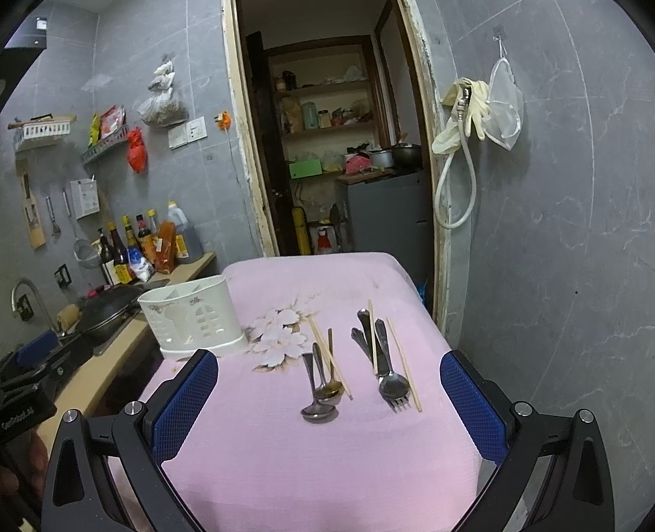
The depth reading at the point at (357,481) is 19.6 cm.
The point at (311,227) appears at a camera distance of 217.6 cm.
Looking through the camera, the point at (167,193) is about 92.7 cm away.
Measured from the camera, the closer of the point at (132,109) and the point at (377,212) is the point at (132,109).
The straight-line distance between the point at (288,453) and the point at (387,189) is 128.0 cm.
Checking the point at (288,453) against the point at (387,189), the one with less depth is the point at (288,453).
